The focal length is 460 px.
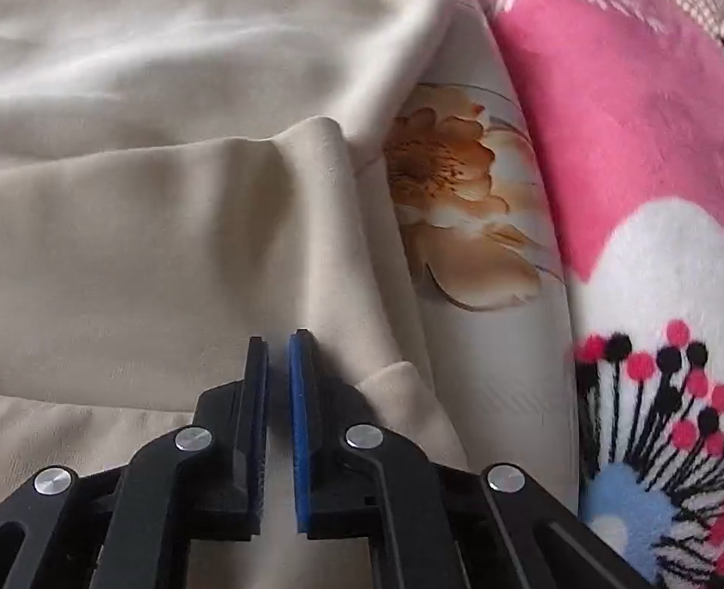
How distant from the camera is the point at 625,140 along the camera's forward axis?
0.179 meters

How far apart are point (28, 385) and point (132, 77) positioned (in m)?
0.123

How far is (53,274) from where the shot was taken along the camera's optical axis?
121 mm

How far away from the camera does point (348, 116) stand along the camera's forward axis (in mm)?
158

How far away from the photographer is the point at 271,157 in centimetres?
14.0

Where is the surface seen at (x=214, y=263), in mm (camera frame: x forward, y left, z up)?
(129, 43, 9)

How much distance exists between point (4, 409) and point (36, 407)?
1.1cm

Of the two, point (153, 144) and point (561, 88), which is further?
point (561, 88)

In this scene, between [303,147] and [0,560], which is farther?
[303,147]

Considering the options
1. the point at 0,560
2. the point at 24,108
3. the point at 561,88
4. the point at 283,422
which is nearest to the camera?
the point at 0,560

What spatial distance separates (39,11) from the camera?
18.2 cm

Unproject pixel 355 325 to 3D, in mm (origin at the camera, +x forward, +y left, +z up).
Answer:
(117, 2, -8)

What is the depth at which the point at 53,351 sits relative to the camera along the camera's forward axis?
11.4 centimetres

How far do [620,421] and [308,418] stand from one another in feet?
0.354

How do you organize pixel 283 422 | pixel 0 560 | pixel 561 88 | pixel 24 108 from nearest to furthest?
pixel 0 560
pixel 283 422
pixel 24 108
pixel 561 88

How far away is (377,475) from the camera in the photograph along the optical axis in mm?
74

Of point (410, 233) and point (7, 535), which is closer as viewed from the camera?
point (7, 535)

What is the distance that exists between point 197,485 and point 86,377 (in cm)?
6.7

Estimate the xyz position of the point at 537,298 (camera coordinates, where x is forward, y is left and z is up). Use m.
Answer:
(0.146, -0.059, -0.003)

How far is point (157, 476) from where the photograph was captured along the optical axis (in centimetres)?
6.6

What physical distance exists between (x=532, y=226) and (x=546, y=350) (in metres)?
0.048

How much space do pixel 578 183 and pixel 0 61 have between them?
0.302 meters

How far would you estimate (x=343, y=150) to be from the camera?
140 millimetres
